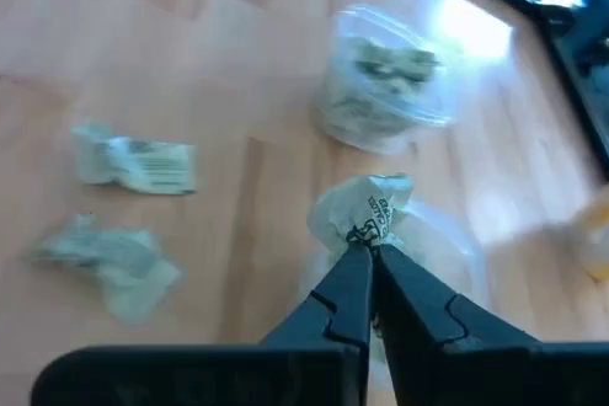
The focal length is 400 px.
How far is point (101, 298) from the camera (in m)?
0.16
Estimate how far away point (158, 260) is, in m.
0.17
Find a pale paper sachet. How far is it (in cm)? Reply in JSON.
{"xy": [117, 254], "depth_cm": 16.2}
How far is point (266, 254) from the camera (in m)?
0.21
